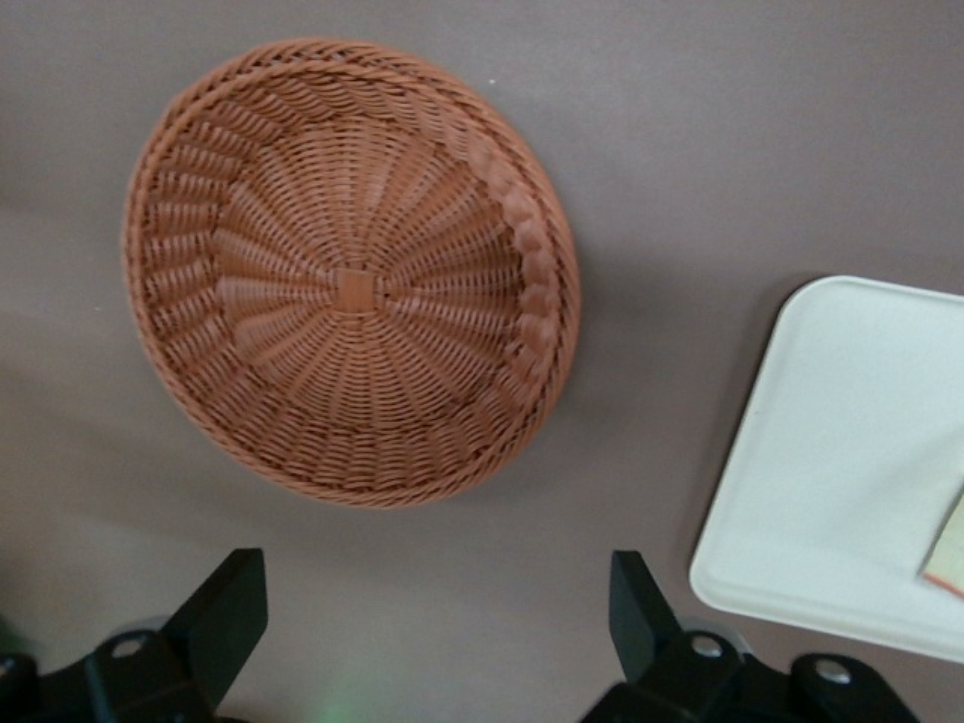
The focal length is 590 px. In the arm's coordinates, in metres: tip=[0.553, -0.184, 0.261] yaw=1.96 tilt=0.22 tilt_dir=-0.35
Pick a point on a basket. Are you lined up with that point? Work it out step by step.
Basket: at (354, 288)
Spot straight below the gripper: (518, 333)
Gap right in the image ≈ -0.110 m
Gap up in the image ≈ 0.029 m
Image right, in the arm's axes = (cos(yaw), sin(yaw)) = (cos(1.96), sin(1.96)) = (-0.379, 0.925)
Image up, in the arm's axes = (-sin(yaw), cos(yaw)) = (-0.925, -0.379)
Move = gap right · image right + gap up · image up = -0.110 · (-0.379, 0.925) + 0.029 · (-0.925, -0.379) = (0.015, -0.113) m
New position = tip + move = (0.553, -0.184) + (0.015, -0.113) = (0.568, -0.297) m
Length of the move = √(0.015² + (-0.113)²) = 0.114 m
Lined up (within 0.02 m)? 0.114 ≥ 0.02, so no
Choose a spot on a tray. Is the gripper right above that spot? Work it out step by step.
Tray: at (844, 454)
Spot straight below the gripper: (518, 333)
Gap right in the image ≈ 0.226 m
Gap up in the image ≈ -0.086 m
Image right, in the arm's axes = (cos(yaw), sin(yaw)) = (cos(1.96), sin(1.96)) = (-0.379, 0.925)
Image up, in the arm's axes = (-sin(yaw), cos(yaw)) = (-0.925, -0.379)
Move = gap right · image right + gap up · image up = 0.226 · (-0.379, 0.925) + (-0.086) · (-0.925, -0.379) = (-0.006, 0.242) m
New position = tip + move = (0.553, -0.184) + (-0.006, 0.242) = (0.547, 0.058) m
Length of the move = √((-0.006)² + 0.242²) = 0.242 m
Lined up (within 0.02 m)? 0.242 ≥ 0.02, so no
